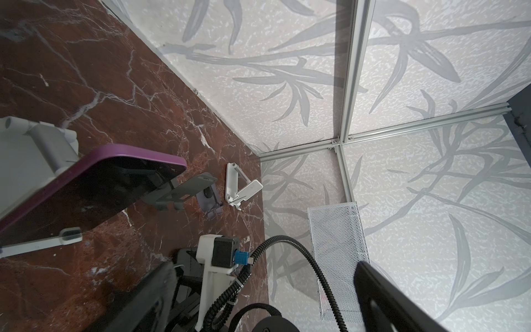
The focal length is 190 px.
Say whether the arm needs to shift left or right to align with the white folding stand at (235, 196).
Left
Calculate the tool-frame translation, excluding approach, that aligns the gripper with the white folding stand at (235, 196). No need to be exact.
Left by 3 in, down by 9 in
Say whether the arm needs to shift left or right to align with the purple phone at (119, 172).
Left
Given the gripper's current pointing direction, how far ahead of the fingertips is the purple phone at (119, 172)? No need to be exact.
~2 in
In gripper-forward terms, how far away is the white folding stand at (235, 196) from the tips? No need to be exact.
~15 in
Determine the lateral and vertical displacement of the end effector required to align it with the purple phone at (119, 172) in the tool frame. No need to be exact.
Left by 4 in, up by 1 in
